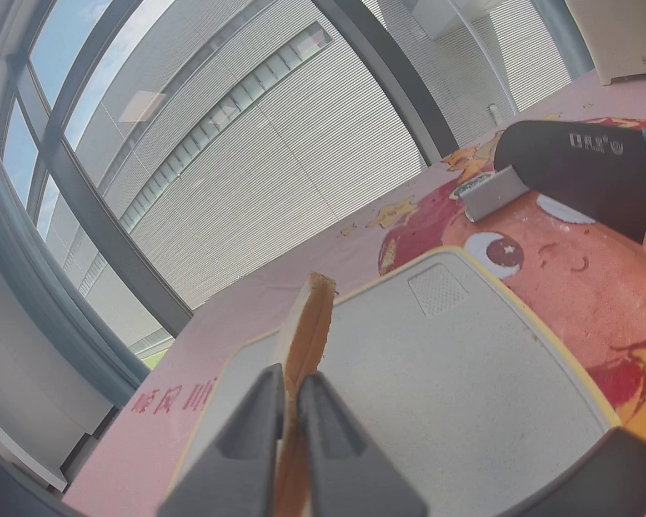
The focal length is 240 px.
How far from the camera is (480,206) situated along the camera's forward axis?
165mm

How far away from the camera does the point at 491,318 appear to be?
4.16 inches

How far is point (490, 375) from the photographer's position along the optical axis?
0.085 m

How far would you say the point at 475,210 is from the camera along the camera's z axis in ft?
0.551
